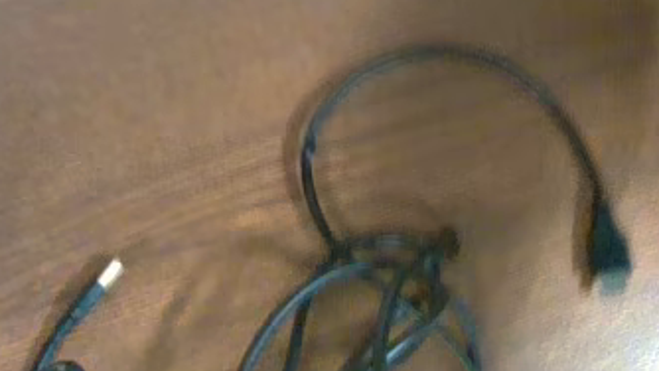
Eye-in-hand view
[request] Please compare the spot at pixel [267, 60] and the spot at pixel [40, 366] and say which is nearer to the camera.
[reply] The spot at pixel [40, 366].
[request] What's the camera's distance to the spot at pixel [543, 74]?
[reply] Estimated at 37.7cm.
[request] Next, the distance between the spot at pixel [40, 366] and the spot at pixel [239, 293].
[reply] About 9.5cm apart.
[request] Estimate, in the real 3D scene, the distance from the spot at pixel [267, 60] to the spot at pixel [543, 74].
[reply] Looks like 16.5cm.
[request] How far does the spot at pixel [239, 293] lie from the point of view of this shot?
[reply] Approximately 33.2cm.
